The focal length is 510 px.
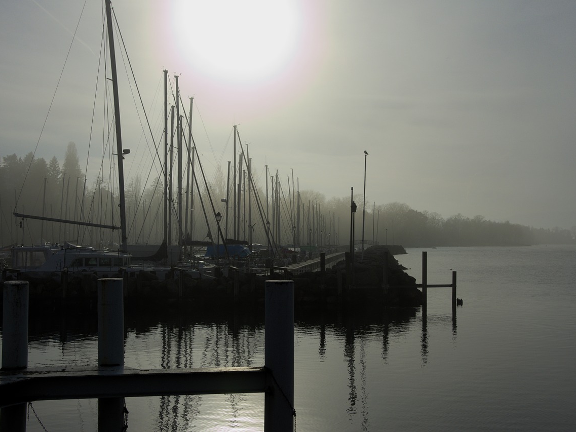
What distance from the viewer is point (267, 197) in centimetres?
6672

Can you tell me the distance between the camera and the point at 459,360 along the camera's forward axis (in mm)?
21444

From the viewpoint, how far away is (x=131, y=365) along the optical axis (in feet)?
63.0

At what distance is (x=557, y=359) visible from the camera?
21.6 m

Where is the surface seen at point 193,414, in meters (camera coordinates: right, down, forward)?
(-2.56, 5.38, 13.78)

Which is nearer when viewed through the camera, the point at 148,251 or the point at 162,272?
the point at 162,272

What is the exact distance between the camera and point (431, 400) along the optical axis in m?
15.5

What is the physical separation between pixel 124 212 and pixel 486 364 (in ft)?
64.2

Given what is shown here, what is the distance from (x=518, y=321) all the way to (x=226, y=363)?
20.3 metres

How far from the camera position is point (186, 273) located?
34047mm

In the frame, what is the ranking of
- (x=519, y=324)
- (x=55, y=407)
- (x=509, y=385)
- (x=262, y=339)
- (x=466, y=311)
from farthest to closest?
1. (x=466, y=311)
2. (x=519, y=324)
3. (x=262, y=339)
4. (x=509, y=385)
5. (x=55, y=407)

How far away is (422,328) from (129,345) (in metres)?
16.3

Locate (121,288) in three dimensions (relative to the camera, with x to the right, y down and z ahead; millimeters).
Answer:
(-1906, 831, 5810)

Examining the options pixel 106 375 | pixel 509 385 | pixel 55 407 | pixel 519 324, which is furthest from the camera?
pixel 519 324

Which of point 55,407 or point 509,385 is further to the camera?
point 509,385

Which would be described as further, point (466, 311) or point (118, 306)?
point (466, 311)

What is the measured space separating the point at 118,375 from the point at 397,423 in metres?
10.6

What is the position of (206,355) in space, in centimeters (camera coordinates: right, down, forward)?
(-345, 590, 2143)

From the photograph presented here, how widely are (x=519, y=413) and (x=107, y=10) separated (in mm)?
27820

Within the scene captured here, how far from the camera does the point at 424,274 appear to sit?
34797 mm

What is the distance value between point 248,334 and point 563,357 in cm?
1445

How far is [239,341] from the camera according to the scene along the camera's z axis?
24.4m

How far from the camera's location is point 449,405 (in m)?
15.0
